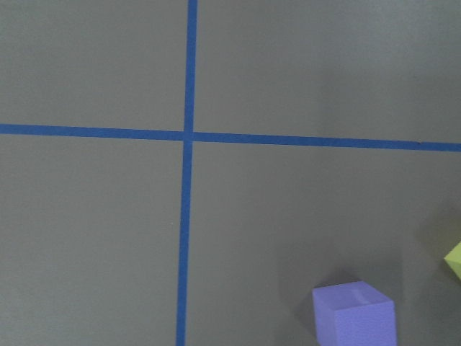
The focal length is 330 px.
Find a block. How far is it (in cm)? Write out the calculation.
Location: (354, 313)
Opposite edges: (315, 313), (394, 313)
Size in pixels = 394 - 315 = 79 px
Actual size ≈ 7.9 cm
Depth = focal length * actual size / size in pixels = 330 * 7.9 / 79 = 33.0 cm
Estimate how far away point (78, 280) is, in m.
0.349
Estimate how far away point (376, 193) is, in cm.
38.4
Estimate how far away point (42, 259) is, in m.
0.345
